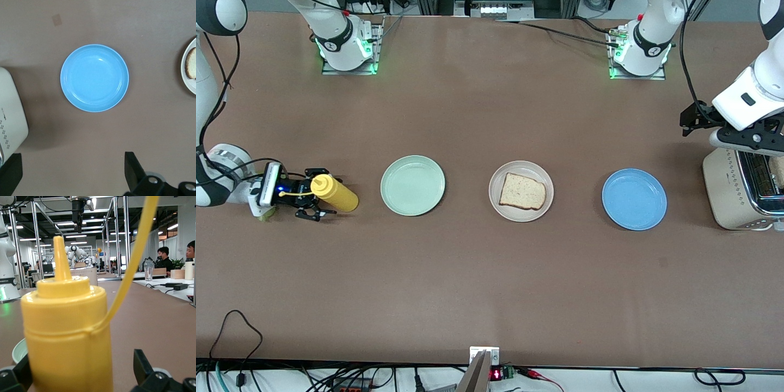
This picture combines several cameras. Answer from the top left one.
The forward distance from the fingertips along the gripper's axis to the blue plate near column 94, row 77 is 0.36 metres.
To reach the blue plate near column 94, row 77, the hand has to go right.
